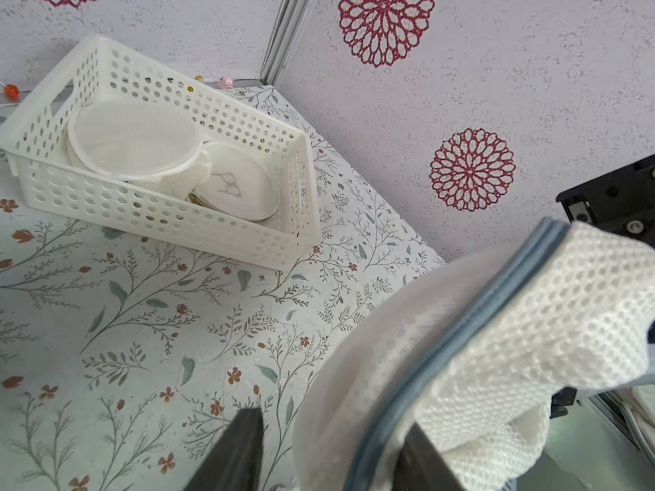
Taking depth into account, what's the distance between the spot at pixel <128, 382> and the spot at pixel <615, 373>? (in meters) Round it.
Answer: 0.35 meters.
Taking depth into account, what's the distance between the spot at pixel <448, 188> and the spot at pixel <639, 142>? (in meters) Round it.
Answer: 0.32 meters.
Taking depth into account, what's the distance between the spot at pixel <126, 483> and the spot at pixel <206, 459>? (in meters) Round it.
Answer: 0.27 meters.
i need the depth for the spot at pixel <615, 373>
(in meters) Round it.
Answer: 0.08 meters.
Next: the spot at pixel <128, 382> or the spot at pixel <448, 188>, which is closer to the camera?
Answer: The spot at pixel <128, 382>.
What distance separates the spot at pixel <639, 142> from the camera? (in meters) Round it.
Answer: 0.52 meters.
